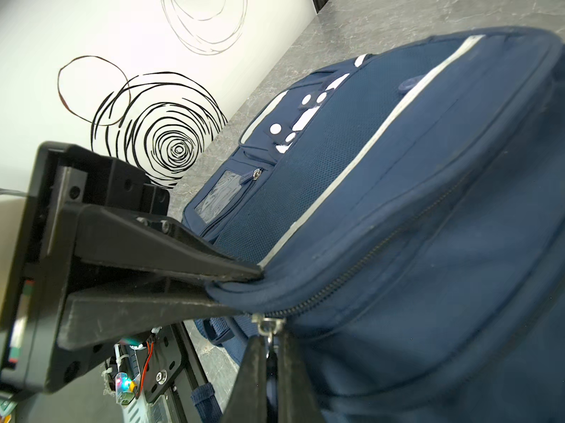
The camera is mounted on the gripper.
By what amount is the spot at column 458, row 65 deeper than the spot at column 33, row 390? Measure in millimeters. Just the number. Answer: 56
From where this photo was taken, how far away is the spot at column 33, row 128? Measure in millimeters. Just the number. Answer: 417
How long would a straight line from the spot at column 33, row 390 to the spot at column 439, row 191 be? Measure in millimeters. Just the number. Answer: 166
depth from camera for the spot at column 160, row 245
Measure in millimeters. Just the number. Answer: 96
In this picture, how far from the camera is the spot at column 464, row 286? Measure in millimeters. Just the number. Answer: 91
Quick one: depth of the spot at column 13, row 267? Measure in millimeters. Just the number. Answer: 87
